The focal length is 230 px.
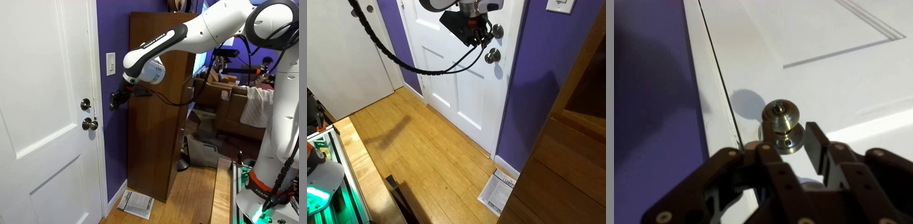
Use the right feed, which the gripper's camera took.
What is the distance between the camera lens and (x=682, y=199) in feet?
0.280

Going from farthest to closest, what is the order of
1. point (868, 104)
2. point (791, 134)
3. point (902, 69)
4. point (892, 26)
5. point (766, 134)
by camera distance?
point (892, 26) → point (902, 69) → point (868, 104) → point (791, 134) → point (766, 134)

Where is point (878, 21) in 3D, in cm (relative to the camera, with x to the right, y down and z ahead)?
(27.9, -22.1, 58.2)

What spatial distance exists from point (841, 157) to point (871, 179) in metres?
0.026

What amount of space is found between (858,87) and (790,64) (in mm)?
141

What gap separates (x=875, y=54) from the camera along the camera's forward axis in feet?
1.608

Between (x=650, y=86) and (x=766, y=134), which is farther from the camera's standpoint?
(x=650, y=86)

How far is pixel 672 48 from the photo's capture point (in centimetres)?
55.6

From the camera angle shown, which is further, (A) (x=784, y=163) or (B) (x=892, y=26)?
(B) (x=892, y=26)

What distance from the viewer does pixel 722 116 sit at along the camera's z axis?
0.370 metres

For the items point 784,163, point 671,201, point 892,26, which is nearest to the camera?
point 671,201

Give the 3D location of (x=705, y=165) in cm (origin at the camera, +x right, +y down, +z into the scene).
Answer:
(-2.8, 2.6, 10.8)

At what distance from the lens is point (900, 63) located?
462 mm

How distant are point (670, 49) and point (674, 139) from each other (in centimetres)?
28.5

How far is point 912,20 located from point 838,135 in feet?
1.322

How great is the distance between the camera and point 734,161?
11.3 cm

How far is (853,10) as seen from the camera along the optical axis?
63.2 cm

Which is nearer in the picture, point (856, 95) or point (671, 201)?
point (671, 201)

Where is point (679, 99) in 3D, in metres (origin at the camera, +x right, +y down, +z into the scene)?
(-0.163, -0.025, 0.434)

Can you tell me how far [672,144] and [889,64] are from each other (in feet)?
1.411

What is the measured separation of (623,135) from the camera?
1.260ft

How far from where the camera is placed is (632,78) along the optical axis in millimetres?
488

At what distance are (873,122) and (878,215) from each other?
1.087ft
